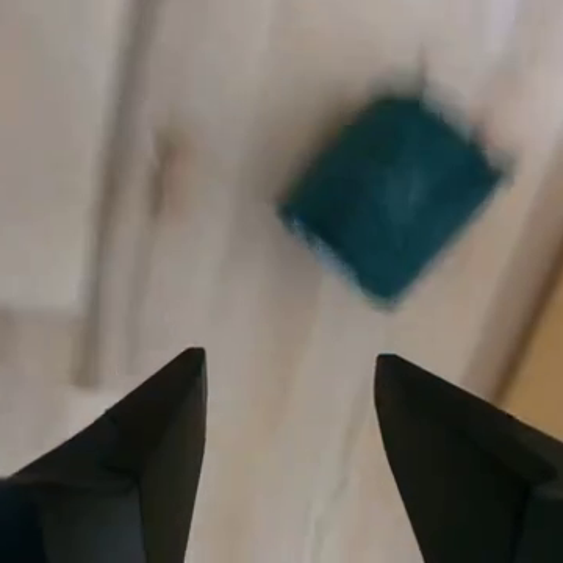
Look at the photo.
The alignment correction needed for the small green roll in the gripper's frame is 3.7 cm to the right and 2.4 cm up.
The gripper's remaining advance to be level with the small green roll is 6.8 cm.
